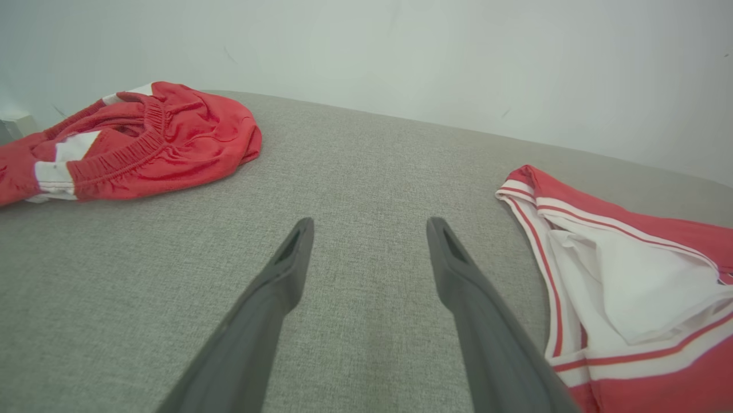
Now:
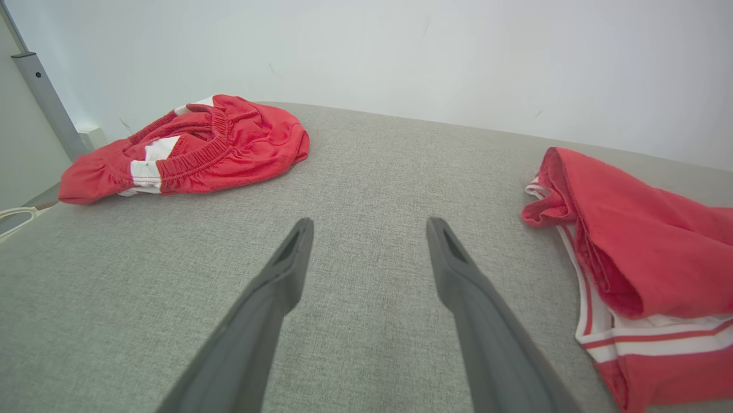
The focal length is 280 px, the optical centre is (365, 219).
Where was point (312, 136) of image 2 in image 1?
[266, 132]
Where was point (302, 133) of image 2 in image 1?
[253, 128]
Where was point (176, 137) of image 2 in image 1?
[96, 133]
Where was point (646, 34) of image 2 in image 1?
[609, 37]
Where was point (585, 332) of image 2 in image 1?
[555, 354]
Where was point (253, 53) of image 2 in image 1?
[205, 36]
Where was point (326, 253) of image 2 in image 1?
hidden
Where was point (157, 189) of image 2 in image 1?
[71, 195]
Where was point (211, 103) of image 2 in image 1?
[148, 91]
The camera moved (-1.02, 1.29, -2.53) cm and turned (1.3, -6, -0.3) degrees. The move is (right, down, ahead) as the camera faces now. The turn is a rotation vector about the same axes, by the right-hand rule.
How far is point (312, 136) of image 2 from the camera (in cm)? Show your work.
Same point in image 1: (266, 132)
Lens distortion: small
Without the rotation = (266, 132) rotated by (-1.3, 6, 0.3) degrees = (299, 141)
Disparity in x = 299 - 312 = -13 px
Pixels from centre = 299 - 365 = -66 px
Depth = (focal length × move right - pixels from centre × move ahead) / disparity = (280 × (-1.02) - (-66) × (-2.53)) / (-13) = (-285.6 - 166.98) / (-13) = -452.58 / (-13) = 34.8 cm
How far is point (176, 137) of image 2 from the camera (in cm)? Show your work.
Same point in image 1: (96, 133)
Lens distortion: too large to triangulate
Depth ≈ 25.6 cm
